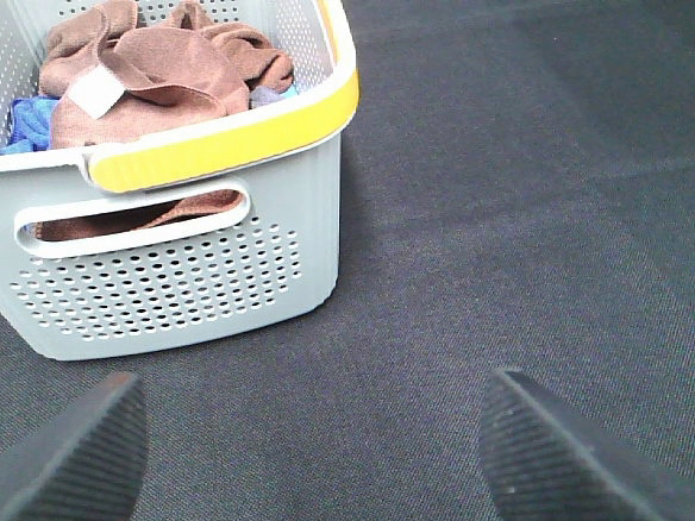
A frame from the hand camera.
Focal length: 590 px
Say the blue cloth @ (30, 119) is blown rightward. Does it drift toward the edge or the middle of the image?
the middle
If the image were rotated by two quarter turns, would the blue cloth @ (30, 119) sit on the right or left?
right
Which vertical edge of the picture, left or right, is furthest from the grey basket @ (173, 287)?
right
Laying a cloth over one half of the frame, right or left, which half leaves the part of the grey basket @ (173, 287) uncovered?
right
